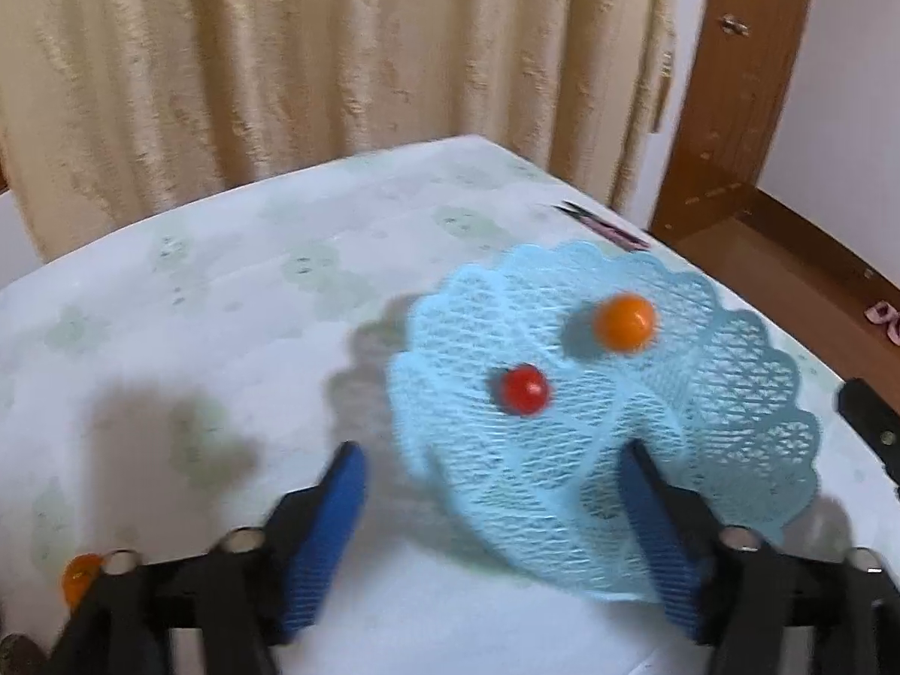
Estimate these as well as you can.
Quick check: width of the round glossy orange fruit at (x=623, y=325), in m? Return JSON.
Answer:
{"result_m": 0.037}
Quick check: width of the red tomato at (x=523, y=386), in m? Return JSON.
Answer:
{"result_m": 0.026}
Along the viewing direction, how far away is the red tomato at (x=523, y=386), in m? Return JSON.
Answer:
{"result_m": 0.240}
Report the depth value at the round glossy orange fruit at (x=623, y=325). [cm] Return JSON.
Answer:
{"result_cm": 25.9}
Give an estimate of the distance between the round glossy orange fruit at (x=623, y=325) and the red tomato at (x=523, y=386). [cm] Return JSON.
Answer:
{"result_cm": 7.0}
